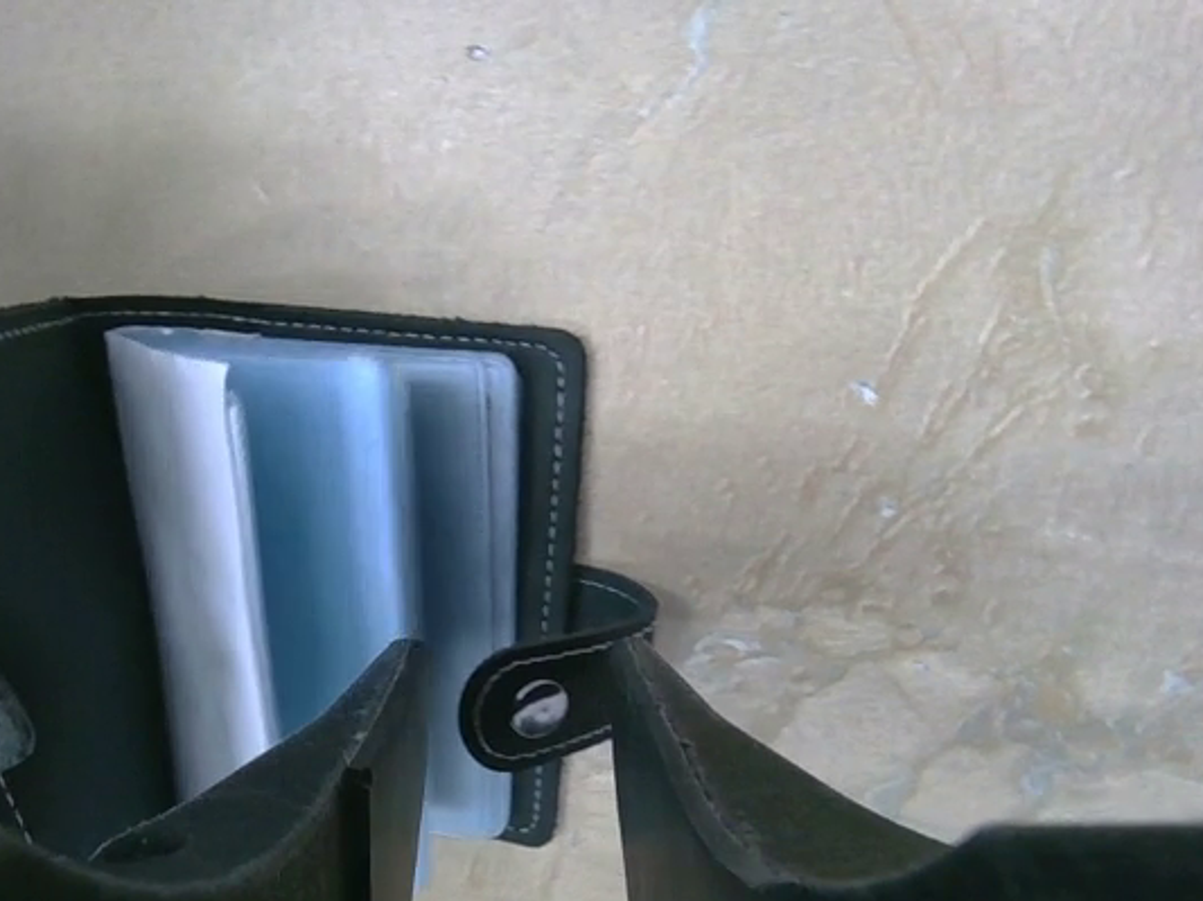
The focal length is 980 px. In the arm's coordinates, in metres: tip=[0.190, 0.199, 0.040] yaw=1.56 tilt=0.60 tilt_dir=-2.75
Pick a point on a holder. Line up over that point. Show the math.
Holder: at (5, 520)
Going straight down, the gripper lands at: (519, 656)
Gap right in the image ~ -0.069 m
Gap up in the image ~ 0.022 m
Image right, in the arm's axes = (cos(yaw), sin(yaw)) = (cos(1.56), sin(1.56)) = (0.011, 1.000)
Image up, in the arm's axes = (-sin(yaw), cos(yaw)) = (-1.000, 0.011)
Move = gap right * image right + gap up * image up = -0.069 * (0.011, 1.000) + 0.022 * (-1.000, 0.011) = (-0.023, -0.069) m
New position = tip + move = (0.190, 0.199) + (-0.023, -0.069) = (0.167, 0.130) m
Length of the move = sqrt((-0.023)**2 + (-0.069)**2) = 0.073 m
Lined up already (within 0.02 m)? 0.073 >= 0.02, so no
